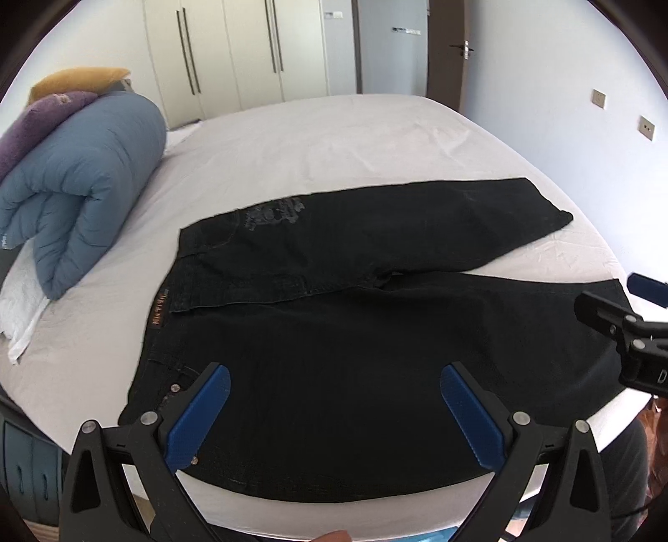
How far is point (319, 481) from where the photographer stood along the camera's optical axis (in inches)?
7.47

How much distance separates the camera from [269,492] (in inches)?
7.22

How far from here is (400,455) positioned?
197 millimetres

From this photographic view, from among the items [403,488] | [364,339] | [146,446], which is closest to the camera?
[146,446]

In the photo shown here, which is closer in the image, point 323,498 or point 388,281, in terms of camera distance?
point 323,498

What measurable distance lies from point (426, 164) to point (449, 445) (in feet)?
1.96

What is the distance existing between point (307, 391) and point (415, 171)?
0.52m

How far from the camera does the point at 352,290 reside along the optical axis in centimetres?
32.7

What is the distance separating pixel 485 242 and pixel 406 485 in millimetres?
370

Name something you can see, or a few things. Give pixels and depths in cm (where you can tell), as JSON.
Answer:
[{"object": "black pants", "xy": [376, 334], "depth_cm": 28.8}, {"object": "white bed", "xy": [313, 138]}]

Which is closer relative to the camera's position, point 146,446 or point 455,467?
point 146,446

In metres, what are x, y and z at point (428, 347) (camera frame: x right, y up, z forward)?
(0.111, -0.067, 0.269)

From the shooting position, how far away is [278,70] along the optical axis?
2.04m

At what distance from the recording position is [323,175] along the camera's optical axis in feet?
1.74

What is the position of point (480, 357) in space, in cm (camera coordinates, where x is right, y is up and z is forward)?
(17.3, -7.9, 25.0)

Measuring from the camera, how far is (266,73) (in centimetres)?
205.0

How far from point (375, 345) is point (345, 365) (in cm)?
4.1

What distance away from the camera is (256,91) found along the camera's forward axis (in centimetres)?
222.2
